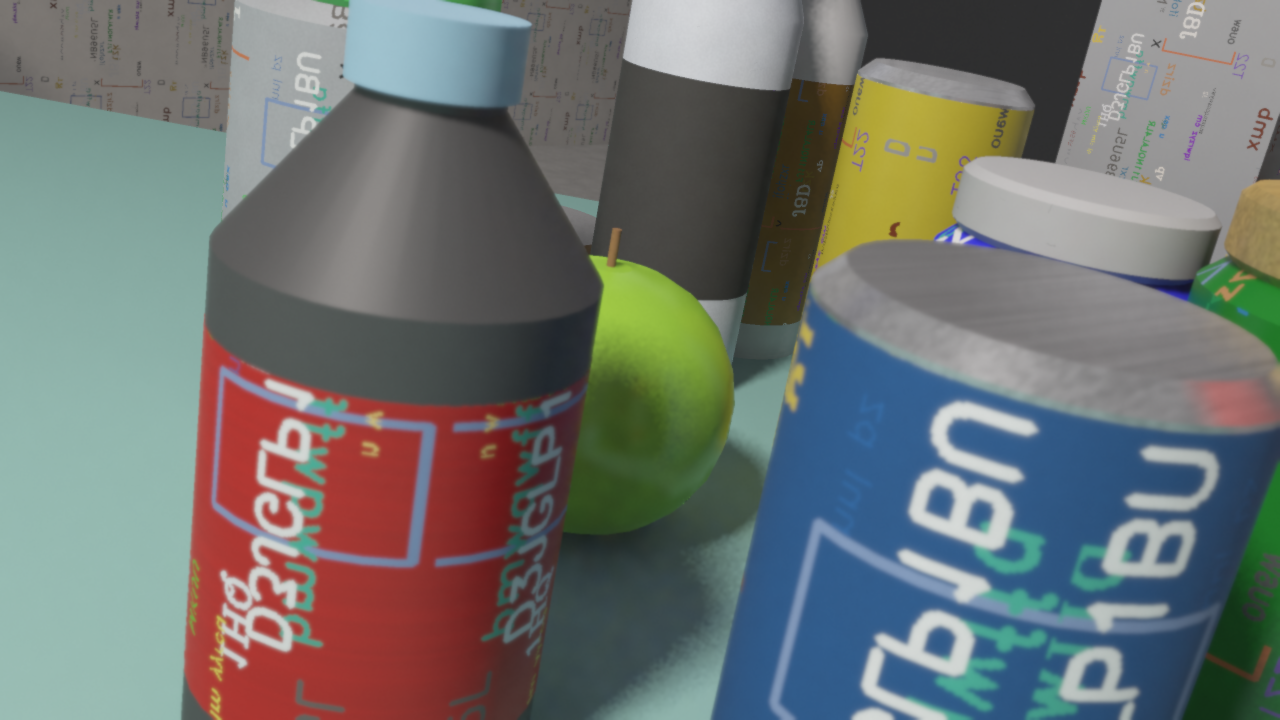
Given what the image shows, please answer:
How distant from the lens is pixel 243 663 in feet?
0.705

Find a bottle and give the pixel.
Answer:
(390, 396)

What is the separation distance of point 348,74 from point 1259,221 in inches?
6.53

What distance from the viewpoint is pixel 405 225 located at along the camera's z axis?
0.637 feet

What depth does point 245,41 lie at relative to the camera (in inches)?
13.55

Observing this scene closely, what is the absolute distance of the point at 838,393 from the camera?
16.1 centimetres

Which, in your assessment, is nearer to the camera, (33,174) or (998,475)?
(998,475)

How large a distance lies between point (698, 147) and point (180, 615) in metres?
0.226

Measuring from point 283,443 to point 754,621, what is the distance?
0.262 feet

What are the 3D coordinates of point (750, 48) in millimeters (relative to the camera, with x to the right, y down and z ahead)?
(36, -102, 409)

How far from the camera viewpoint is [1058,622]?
151 mm

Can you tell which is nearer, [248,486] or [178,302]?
[248,486]

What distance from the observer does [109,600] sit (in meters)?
0.277

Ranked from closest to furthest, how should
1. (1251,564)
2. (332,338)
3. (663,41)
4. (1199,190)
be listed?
1. (332,338)
2. (1251,564)
3. (1199,190)
4. (663,41)

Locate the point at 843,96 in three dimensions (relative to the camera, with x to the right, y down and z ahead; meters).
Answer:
(0.080, -0.103, 0.488)

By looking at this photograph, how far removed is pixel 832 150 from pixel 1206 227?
240 millimetres

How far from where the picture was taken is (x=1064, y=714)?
156 mm

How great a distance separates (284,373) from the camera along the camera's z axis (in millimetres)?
195
